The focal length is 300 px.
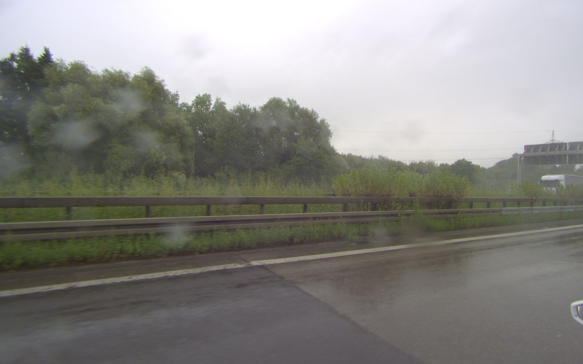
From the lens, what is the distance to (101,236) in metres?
5.67

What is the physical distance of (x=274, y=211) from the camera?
752 centimetres

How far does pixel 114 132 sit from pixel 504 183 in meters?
34.3

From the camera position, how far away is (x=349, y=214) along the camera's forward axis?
8.77 metres

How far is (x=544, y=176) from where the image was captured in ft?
159

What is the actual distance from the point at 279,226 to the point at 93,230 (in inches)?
150

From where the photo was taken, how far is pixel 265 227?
7.26 meters

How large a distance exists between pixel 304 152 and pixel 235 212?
27241 mm

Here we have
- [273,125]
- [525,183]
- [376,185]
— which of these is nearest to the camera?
[376,185]

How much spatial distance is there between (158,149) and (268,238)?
1050 inches

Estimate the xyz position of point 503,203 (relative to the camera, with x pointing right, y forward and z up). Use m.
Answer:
(9.42, 13.39, -0.91)

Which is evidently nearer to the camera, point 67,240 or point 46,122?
point 67,240

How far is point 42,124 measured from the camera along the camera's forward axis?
30106mm

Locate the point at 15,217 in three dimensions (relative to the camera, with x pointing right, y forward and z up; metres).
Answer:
(-5.13, 5.63, -0.63)

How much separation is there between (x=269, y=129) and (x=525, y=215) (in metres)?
32.4

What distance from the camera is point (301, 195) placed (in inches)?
316

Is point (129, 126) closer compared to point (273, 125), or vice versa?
point (129, 126)

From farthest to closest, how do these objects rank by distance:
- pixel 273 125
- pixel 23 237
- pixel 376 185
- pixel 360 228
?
pixel 273 125 → pixel 376 185 → pixel 360 228 → pixel 23 237

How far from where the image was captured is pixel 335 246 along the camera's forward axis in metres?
8.19

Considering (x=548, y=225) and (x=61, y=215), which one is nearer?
(x=61, y=215)

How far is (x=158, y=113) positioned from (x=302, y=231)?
112 feet

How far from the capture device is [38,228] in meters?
5.29

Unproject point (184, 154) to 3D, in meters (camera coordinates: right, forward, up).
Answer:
(-12.38, 34.97, 3.06)
